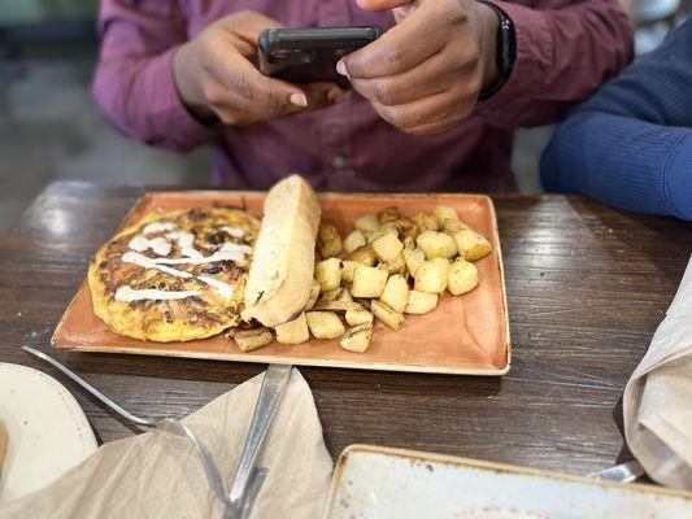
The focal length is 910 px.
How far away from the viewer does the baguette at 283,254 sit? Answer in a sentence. The photo places the baguette at 283,254 at a depth of 77.2 centimetres.
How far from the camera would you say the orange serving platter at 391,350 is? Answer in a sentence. The orange serving platter at 391,350 has a depth from the camera of 75.4 centimetres.
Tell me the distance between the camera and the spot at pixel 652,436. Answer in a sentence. The estimated depth of the spot at pixel 652,436 from the camera is 68.1 centimetres.
